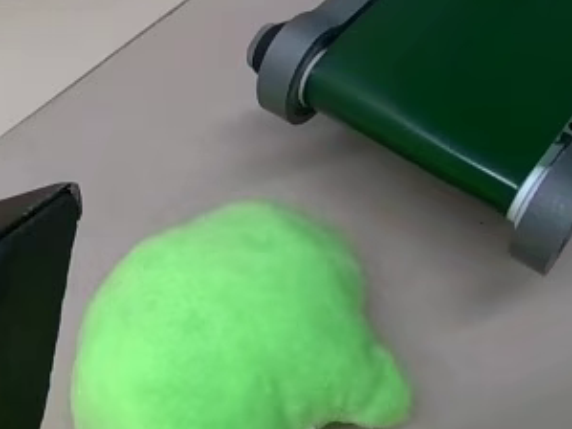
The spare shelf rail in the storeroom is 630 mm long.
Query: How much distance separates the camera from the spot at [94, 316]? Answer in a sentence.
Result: The camera is 232 mm from the spot at [94, 316].
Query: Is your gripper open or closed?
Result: It looks open
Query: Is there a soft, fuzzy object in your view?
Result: Yes, there is
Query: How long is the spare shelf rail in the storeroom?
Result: 630 mm
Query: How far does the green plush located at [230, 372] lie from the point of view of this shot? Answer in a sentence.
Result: It's 210 mm away.
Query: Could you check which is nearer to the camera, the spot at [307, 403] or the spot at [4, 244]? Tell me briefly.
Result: Closer: the spot at [4, 244]
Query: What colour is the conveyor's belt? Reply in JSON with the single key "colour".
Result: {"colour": "dark green"}
